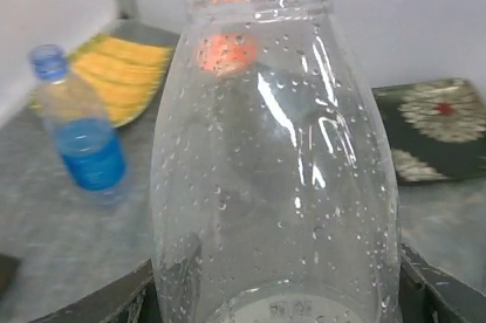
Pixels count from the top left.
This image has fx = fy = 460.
how wide is the blue cap, more than 2cm?
Yep
Find the distance between the bottle @ <81, 130> and the camera. [centimetres] No need to be exact. Use a full sentence.
From the viewpoint of this photo, the bottle @ <81, 130> is 49cm away.
What's the depth of the blue cap in this frame, in centimetres? No need to be exact. Use a full sentence.
As far as I can tell, the blue cap is 43cm from the camera.
Quick check: width of the bottle @ <81, 130>, in centimetres? No need to be exact. Use a full sentence.
For the bottle @ <81, 130>, the width is 6cm.
